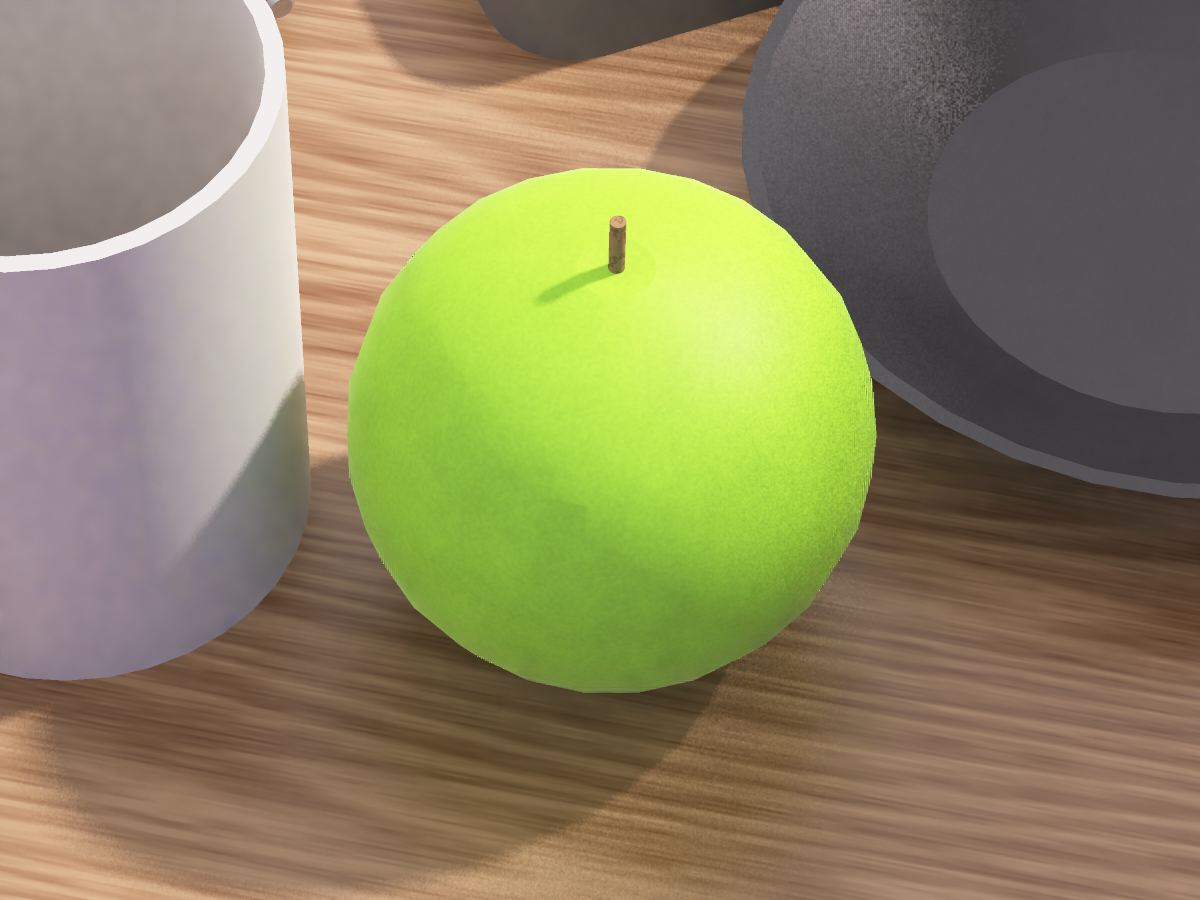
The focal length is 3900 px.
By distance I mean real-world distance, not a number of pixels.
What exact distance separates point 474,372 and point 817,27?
144 millimetres

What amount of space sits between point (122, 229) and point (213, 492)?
0.219ft

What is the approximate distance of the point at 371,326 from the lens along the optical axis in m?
0.60

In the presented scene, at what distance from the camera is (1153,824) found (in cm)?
61.2

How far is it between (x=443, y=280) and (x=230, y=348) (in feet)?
0.11

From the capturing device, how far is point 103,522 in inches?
23.44

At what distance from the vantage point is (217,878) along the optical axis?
0.60 metres

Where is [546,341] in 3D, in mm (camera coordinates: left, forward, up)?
(8, 575, 16)

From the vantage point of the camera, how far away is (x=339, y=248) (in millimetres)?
685

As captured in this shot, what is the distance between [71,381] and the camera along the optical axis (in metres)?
0.57

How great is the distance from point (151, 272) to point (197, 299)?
0.01 m

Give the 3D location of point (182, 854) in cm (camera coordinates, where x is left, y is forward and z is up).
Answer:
(6.5, 60.5, -6.3)

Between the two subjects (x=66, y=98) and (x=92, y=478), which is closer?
(x=92, y=478)

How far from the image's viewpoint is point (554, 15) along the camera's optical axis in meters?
0.71

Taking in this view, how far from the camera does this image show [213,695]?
24.57 inches

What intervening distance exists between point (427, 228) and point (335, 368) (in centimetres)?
3.6

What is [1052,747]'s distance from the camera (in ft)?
2.04

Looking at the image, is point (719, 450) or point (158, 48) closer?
point (719, 450)

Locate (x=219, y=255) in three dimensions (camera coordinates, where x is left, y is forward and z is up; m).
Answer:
(0.055, 0.567, 0.028)
